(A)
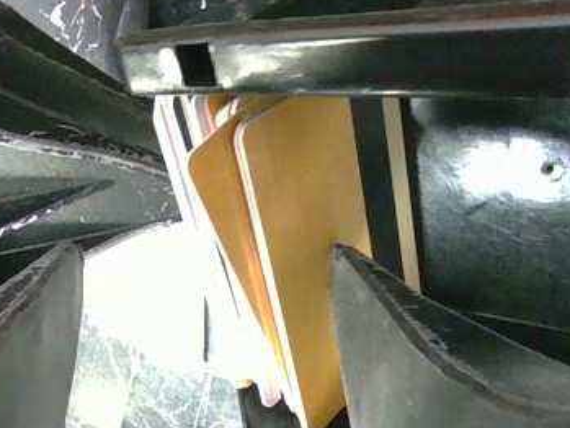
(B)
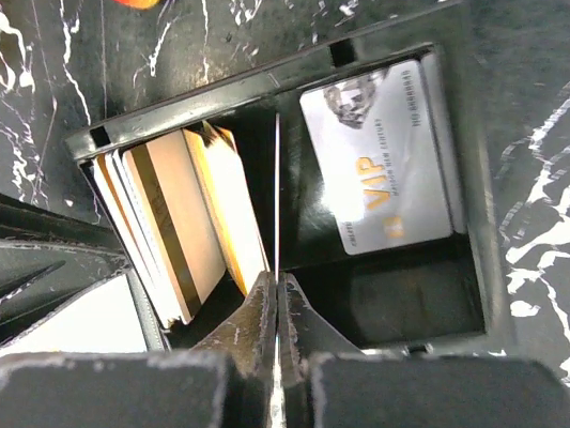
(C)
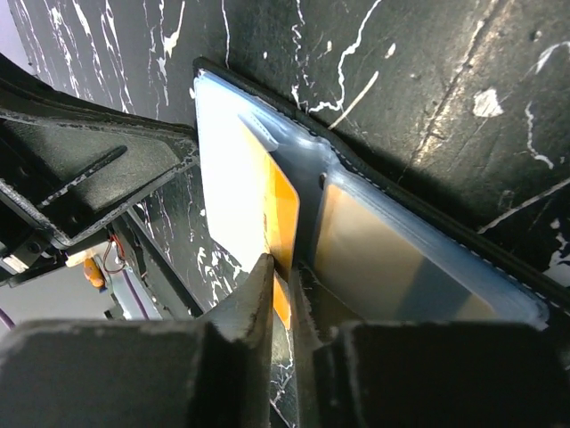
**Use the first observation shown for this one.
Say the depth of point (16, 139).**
Looks like 14.7 cm.

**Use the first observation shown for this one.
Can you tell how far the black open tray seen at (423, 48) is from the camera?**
Roughly 7.9 cm.

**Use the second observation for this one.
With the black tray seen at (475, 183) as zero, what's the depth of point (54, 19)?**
Estimated 8.6 cm.

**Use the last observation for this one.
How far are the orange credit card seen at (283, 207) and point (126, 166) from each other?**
Close to 9.4 cm.

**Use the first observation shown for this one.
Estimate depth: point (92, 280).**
Estimated at 29.8 cm.

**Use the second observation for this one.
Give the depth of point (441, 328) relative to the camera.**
Roughly 17.3 cm from the viewpoint.

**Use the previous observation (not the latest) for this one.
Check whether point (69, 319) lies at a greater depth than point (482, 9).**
Yep.

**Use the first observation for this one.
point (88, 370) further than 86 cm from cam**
Nope.

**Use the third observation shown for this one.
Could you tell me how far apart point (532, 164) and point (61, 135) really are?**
They're about 17.8 cm apart.

